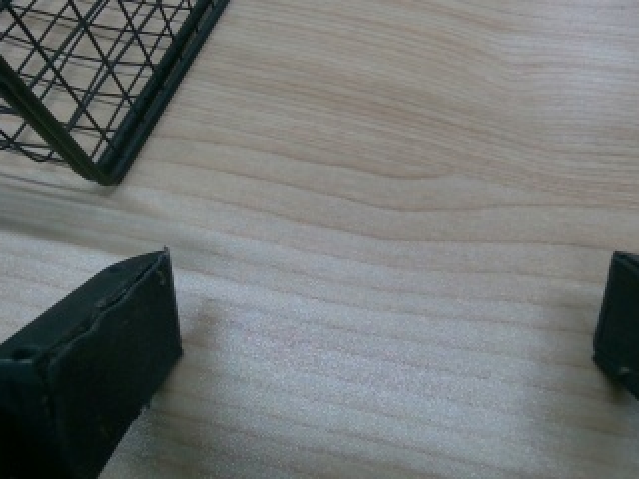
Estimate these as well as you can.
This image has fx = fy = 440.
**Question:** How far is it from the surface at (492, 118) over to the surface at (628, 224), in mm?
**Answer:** 45

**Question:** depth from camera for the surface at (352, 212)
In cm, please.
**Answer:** 11.0

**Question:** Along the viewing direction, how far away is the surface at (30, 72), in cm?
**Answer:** 14.0

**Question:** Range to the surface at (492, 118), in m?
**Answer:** 0.121

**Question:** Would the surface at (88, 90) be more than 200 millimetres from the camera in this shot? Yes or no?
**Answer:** No

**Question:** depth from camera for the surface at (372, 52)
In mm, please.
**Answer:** 135

